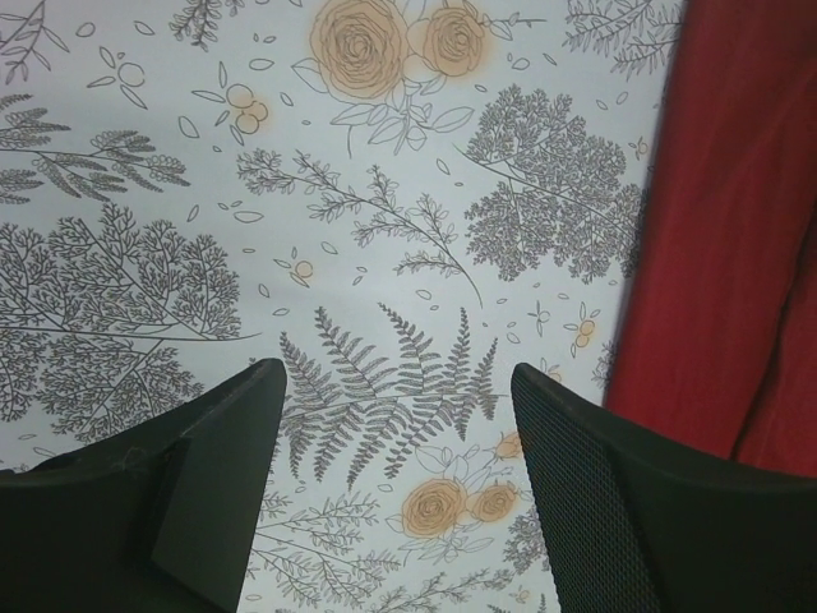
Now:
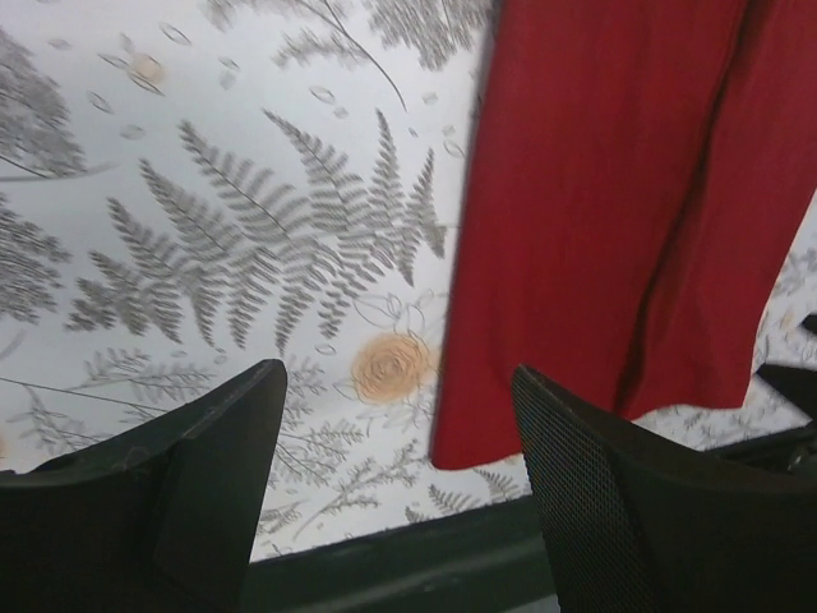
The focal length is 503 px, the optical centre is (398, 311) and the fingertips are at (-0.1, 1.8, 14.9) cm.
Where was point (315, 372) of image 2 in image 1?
[373, 506]
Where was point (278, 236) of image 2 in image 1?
[369, 395]
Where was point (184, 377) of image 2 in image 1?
[267, 502]
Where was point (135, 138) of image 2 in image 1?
[282, 316]
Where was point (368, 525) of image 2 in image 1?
out of view
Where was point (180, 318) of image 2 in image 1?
[277, 453]
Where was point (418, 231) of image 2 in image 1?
[475, 398]
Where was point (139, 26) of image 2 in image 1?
[307, 242]
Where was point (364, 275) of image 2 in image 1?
[428, 429]
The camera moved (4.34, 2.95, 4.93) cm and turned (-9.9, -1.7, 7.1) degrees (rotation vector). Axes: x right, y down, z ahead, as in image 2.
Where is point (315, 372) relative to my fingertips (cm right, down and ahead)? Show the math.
In image 1: (373, 506)
Lens distortion: small
With the camera's turn undone = (373, 506) rotated by (9.9, 1.7, -7.1) degrees = (407, 412)
Disparity in x = 407 − 315 = 92 px
Pixels from centre = 407 − 398 = 9 px
Depth = (focal length × move right − pixels from centre × move ahead) ÷ disparity = (503 × 4.34 − 9 × 4.93) ÷ 92 = (2183.02 − 44.37) ÷ 92 = 2138.65 ÷ 92 = 23.2 cm
Right of the camera = (x − centre x) × depth ÷ focal length = (315 − 398) × 23.2 ÷ 503 = -3.8 cm
Down from the camera = (y − centre y) × depth ÷ focal length = (372 − 311) × 23.2 ÷ 503 = 2.8 cm
From the fingertips = (right, down, depth) − fingertips = (-3.8, 2.8, 23.2) − (-0.1, 1.8, 14.9) = (-3.7, 1.0, 8.3) cm
Between the fingers? no
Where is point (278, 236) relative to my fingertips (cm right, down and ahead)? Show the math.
In image 1: (369, 395)
Lens distortion: small
With the camera's turn undone = (369, 395) rotated by (9.9, 1.7, -7.1) degrees = (389, 309)
Disparity in x = 389 − 278 = 111 px
Pixels from centre = 389 − 398 = -9 px
Depth = (focal length × move right − pixels from centre × move ahead) ÷ disparity = (503 × 4.34 − (-9) × 4.93) ÷ 111 = (2183.02 − (-44.37)) ÷ 111 = 2227.39 ÷ 111 = 20.1 cm
Right of the camera = (x − centre x) × depth ÷ focal length = (278 − 398) × 20.1 ÷ 503 = -4.8 cm
Down from the camera = (y − centre y) × depth ÷ focal length = (236 − 311) × 20.1 ÷ 503 = -3.0 cm
From the fingertips = (right, down, depth) − fingertips = (-4.8, -3.0, 20.1) − (-0.1, 1.8, 14.9) = (-4.7, -4.8, 5.2) cm
Between the fingers? no
